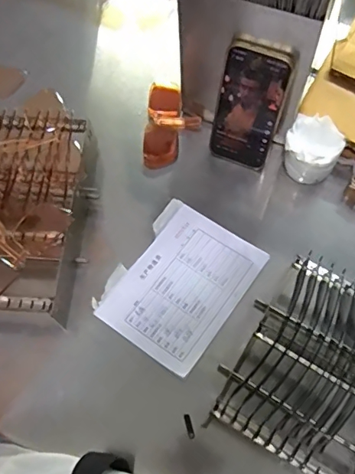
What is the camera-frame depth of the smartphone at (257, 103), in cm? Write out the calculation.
Opposite edges: (264, 44), (233, 162)
Real size across the line of sight ≈ 14.4 cm
Apparent size = √((264 − 233)² + (162 − 44)²) = 122 px
Focal length ≈ 480 px
Depth = focal length × real size ÷ apparent size = 480 × 14.4 ÷ 122 = 56.7 cm
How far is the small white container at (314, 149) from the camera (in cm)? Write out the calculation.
Opposite edges: (314, 114), (314, 184)
Real size across the line of sight ≈ 8.7 cm
Apparent size = 184 − 114 = 70 px
Depth = focal length × real size ÷ apparent size = 480 × 8.7 ÷ 70 = 59.7 cm
